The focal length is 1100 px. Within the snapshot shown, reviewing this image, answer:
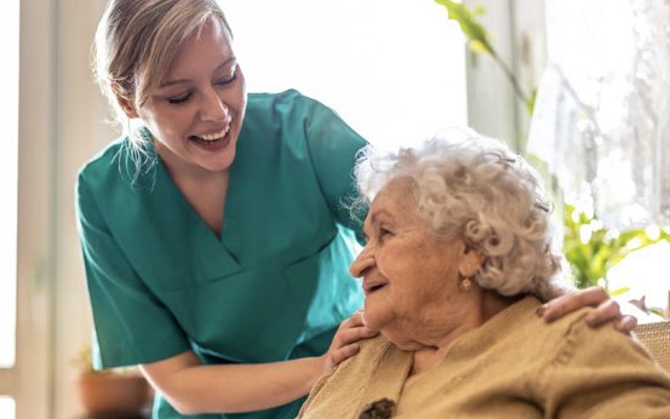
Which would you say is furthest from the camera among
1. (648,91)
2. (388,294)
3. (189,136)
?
(648,91)

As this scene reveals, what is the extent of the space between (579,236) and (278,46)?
3.18 ft

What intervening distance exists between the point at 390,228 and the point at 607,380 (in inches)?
16.4

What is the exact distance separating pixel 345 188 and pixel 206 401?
45cm

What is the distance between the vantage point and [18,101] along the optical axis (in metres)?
2.96

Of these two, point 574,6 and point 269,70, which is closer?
point 574,6

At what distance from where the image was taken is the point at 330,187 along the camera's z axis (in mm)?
2005

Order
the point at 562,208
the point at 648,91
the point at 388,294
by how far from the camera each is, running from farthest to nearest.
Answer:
the point at 562,208
the point at 648,91
the point at 388,294

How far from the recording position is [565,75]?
2473 millimetres

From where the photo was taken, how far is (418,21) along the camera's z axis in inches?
119

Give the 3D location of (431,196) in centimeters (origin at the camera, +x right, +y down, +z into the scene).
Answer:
(13, -2, 152)

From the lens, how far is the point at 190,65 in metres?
1.83

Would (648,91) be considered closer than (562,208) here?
Yes

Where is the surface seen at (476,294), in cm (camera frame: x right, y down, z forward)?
(20, 12, 152)

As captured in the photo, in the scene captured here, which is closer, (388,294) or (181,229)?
(388,294)

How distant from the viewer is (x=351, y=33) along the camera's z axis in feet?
9.88

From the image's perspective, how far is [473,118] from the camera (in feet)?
9.80

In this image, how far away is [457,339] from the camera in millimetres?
1488

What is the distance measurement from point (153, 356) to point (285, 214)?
355mm

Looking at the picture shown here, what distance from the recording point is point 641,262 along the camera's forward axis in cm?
275

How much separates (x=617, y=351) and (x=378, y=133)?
5.71 ft

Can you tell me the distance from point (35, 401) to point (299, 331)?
1158 mm

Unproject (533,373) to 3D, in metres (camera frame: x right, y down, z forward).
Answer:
(0.24, 0.20, 1.33)
